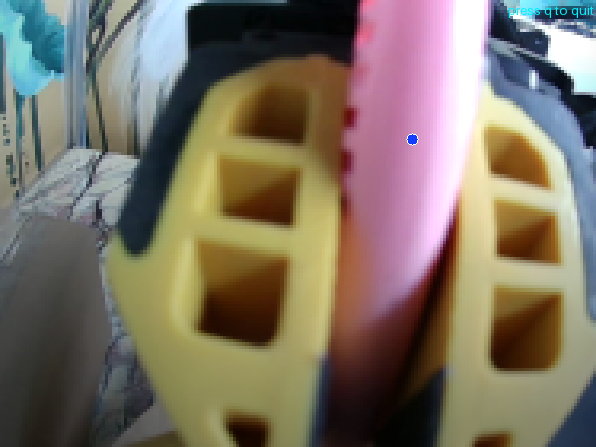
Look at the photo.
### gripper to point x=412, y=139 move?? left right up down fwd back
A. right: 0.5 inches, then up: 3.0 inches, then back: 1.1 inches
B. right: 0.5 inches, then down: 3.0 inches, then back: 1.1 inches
A

